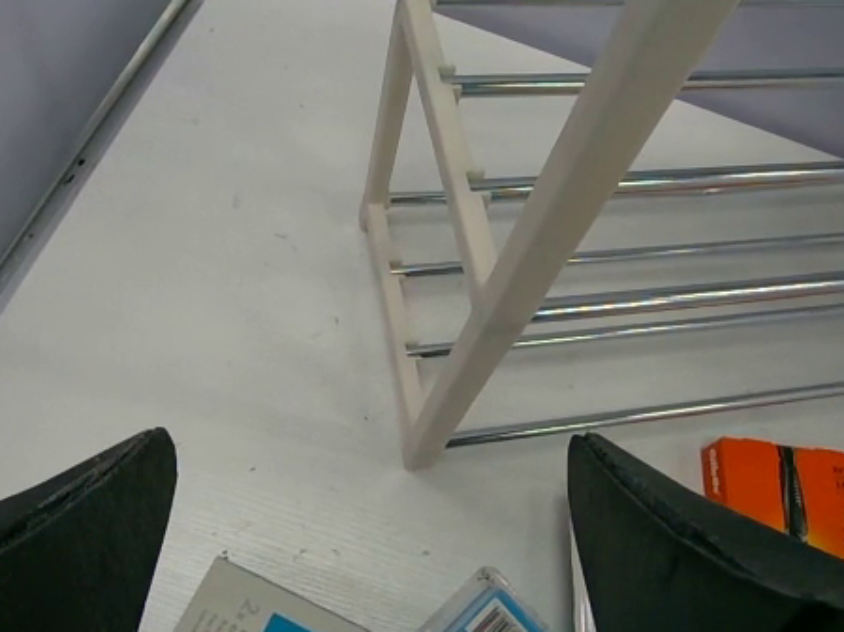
**Along the approach direction, how far is the orange pack located at (809,493) past the fingertips? Reply in plain English.**
Roughly 0.145 meters.

**Relative to the gripper, how far over to the left or right is the orange pack located at (809,493)? Reply in plain English.**
Roughly 0.257 meters right for the orange pack located at (809,493).

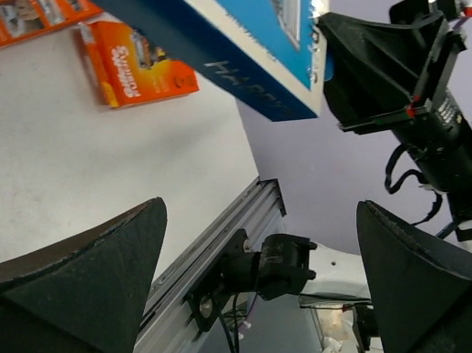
**Along the approach direction, how far is the box located at (135,73) past the fingertips? Reply in plain English.**
Roughly 0.287 meters.

**Relative to the gripper, how far over to the left or right is the orange pack located at (27,5)? Reply in plain English.**
Roughly 0.226 meters left for the orange pack located at (27,5).

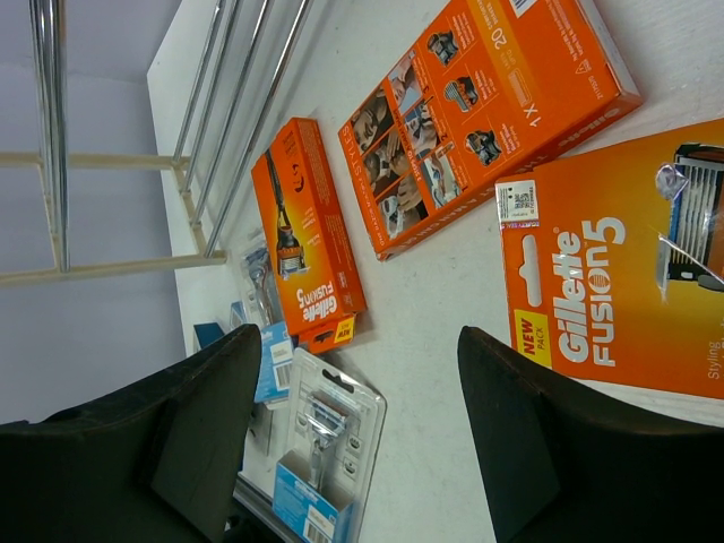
**Along the approach direction, how far is the orange pack located at (310,251) past the fingertips? Reply in plain English.**
Roughly 0.175 meters.

**Relative to the gripper, how far over to the left or right is the orange pack located at (310,251)? Reply in plain English.**
Roughly 0.039 meters left for the orange pack located at (310,251).

